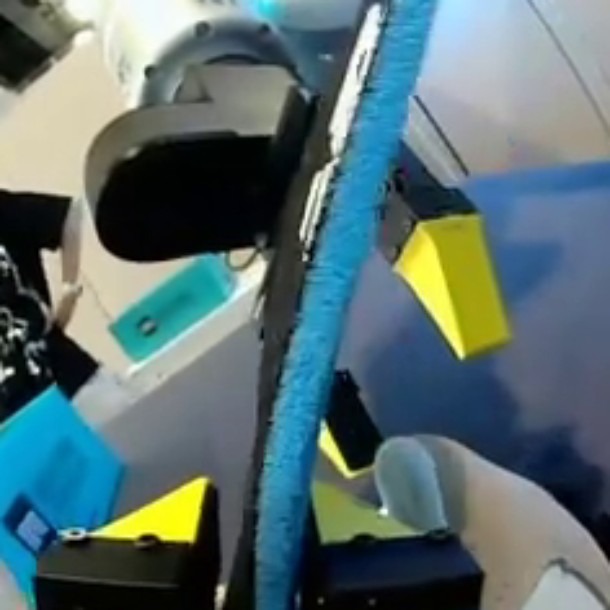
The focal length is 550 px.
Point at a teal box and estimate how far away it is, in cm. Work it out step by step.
Position in the image: (202, 285)
Edge pixels: (122, 345), (227, 269)
Size in pixels = √((227 − 122)² + (345 − 269)²) = 130 px
True size ≈ 42.4 cm
Distance = focal length × true size / size in pixels = 550 × 42.4 / 130 = 179.4 cm
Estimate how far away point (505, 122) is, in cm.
210.3
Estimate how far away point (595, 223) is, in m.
0.40
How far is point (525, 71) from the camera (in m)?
2.06
